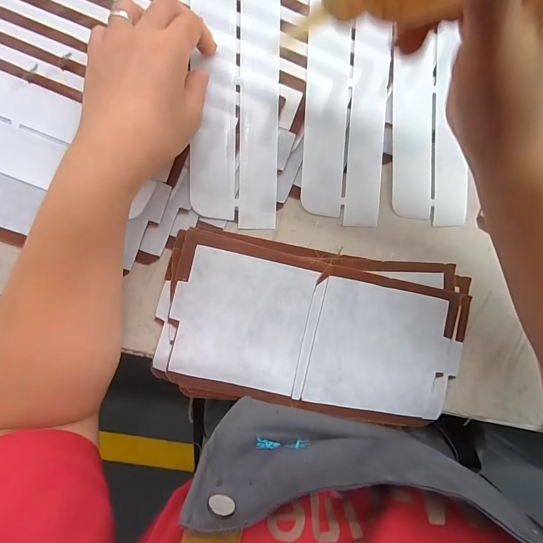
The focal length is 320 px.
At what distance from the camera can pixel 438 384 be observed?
30.0 centimetres

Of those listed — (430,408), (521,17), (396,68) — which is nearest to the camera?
(521,17)

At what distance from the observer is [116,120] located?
169mm

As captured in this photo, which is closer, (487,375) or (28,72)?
(28,72)

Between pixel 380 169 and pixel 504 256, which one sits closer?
pixel 504 256

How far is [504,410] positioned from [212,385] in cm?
26.9

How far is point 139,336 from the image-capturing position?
254 millimetres

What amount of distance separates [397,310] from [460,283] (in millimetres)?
66

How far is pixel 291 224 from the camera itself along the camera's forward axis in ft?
0.887

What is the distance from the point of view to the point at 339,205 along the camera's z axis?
0.275 m

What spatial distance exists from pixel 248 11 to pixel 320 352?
277 mm

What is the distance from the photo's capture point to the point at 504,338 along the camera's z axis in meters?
0.315

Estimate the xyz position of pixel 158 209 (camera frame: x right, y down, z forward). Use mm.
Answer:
(-89, -49, 246)

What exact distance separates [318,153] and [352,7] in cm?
10.9

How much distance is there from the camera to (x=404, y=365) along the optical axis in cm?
28.9

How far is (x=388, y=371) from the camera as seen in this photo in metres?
0.288

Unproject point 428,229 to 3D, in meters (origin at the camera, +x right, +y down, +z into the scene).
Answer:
(0.138, -0.038, 0.294)

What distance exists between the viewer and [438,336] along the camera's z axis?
0.975 feet

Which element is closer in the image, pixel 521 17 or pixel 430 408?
pixel 521 17

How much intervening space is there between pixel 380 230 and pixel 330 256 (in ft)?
0.168

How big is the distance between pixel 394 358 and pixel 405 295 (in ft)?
0.179

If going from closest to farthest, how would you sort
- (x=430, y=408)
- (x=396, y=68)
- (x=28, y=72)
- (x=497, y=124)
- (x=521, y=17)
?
(x=521, y=17)
(x=497, y=124)
(x=28, y=72)
(x=396, y=68)
(x=430, y=408)

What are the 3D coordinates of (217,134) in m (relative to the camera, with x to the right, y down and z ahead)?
(-0.042, -0.107, 0.244)
